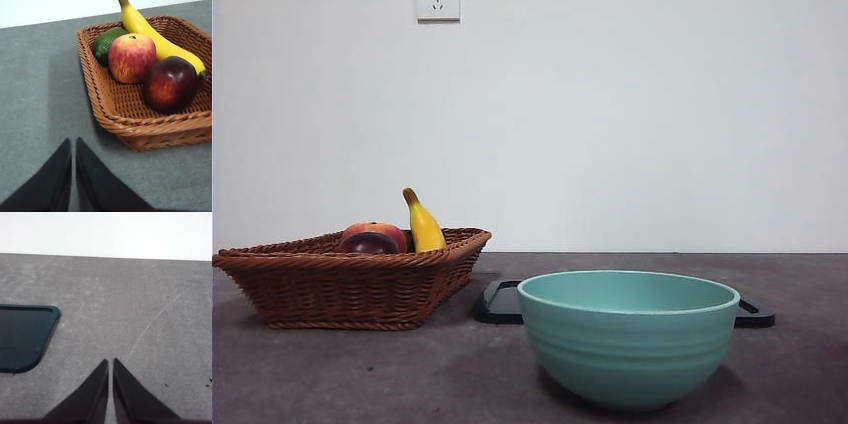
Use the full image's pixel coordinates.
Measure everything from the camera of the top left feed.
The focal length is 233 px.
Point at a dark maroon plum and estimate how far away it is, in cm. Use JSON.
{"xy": [170, 84], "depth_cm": 26.2}
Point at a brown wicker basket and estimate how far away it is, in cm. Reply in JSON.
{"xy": [152, 124], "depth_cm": 20.8}
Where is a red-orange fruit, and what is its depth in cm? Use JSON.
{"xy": [131, 57], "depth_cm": 31.9}
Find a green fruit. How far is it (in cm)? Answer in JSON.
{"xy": [106, 42], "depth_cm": 38.4}
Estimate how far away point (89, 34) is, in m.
0.438
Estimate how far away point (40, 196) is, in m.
0.073
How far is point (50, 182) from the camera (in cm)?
8.0
